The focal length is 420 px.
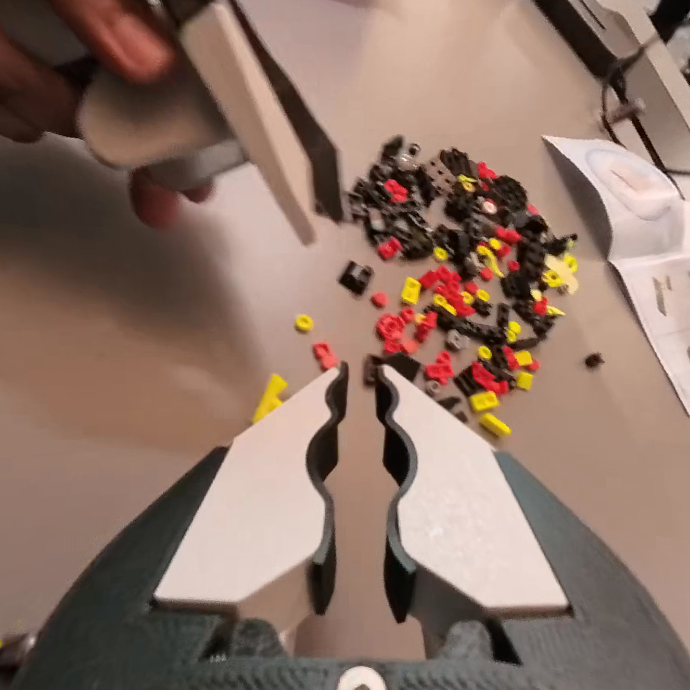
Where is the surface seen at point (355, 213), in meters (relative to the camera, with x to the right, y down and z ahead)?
(0.008, -0.075, 0.264)

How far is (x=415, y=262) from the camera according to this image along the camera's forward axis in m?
0.27

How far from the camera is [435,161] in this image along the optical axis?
1.001 feet

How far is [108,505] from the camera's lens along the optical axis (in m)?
0.16

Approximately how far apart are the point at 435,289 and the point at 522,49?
1.062 feet

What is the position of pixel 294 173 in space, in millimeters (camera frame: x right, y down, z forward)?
(-15, -54, 147)

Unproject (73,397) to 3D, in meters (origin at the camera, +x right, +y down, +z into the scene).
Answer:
(-0.108, 0.023, 0.172)

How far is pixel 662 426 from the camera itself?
0.28 meters

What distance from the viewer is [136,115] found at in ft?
0.47

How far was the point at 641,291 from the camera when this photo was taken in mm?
334

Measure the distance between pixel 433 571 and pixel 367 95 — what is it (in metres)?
0.33

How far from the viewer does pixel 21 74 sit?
0.15 m

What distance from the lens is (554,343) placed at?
28.0 centimetres

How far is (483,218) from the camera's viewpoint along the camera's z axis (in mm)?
301

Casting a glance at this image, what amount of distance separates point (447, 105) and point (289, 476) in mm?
354

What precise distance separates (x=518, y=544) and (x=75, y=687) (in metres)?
0.07

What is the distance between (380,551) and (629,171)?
387 millimetres
